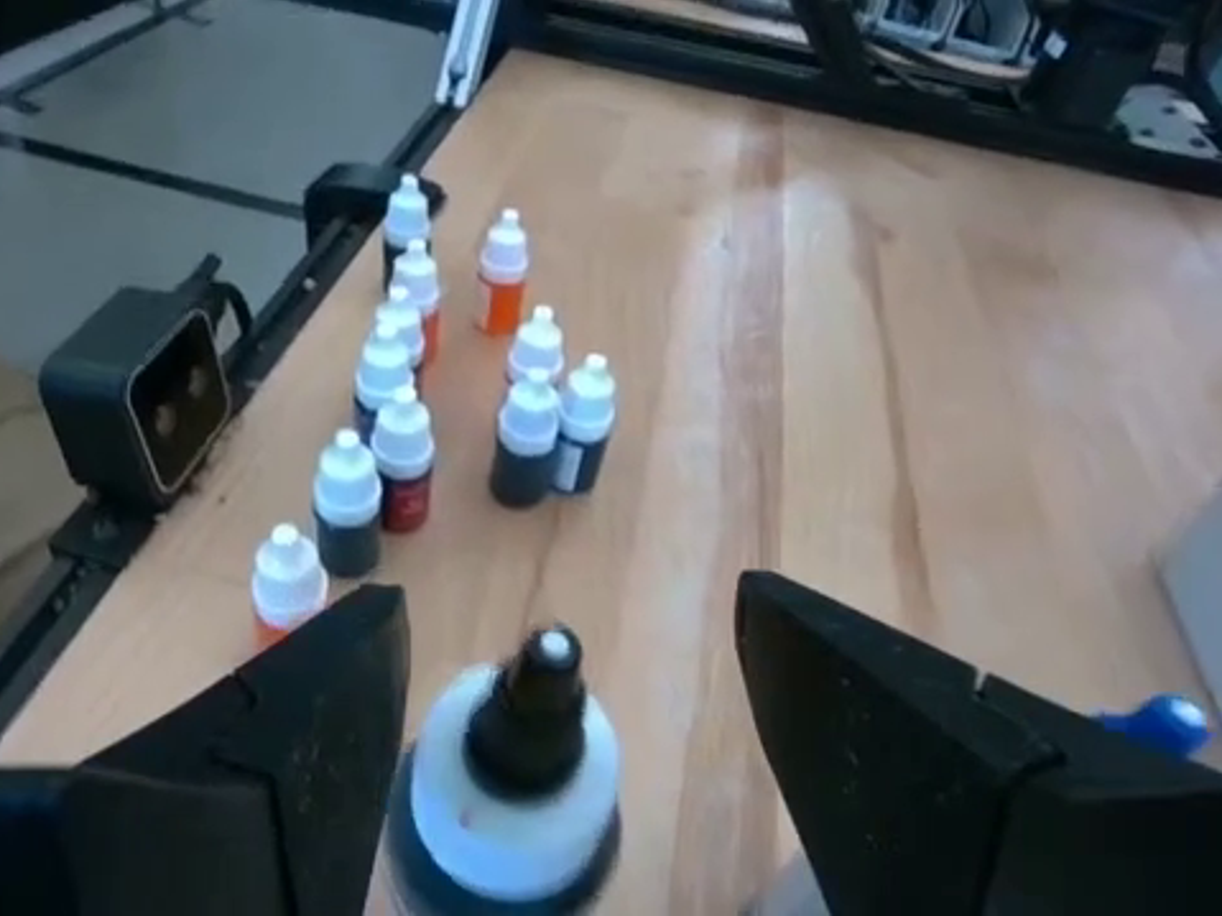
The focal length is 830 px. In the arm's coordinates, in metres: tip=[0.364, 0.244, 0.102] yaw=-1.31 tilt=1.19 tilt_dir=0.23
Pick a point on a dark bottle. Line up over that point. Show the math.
Dark bottle: pixel (506, 766)
Going straight down, the gripper lands at: (512, 901)
Error right in the picture ≈ -0.009 m
Error up in the picture ≈ -0.019 m (measured parallel to the ground, though from here the point appears above the landing spot)
Picture right, in the arm's axes = (cos(yaw), sin(yaw)) = (cos(-1.31), sin(-1.31)) = (0.258, -0.966)
Picture up, in the arm's axes = (-sin(yaw), cos(yaw)) = (0.966, 0.258)
Move = error right * picture right + error up * picture up = -0.009 * (0.258, -0.966) + (-0.019) * (0.966, 0.258) = (-0.021, 0.004) m
Target = tip + move = (0.364, 0.244) + (-0.021, 0.004) = (0.343, 0.248) m
Distance to move = sqrt((-0.021)^2 + 0.004^2) = 0.021 m
Lined up already (within 0.02 m)? 0.021 >= 0.02, so no
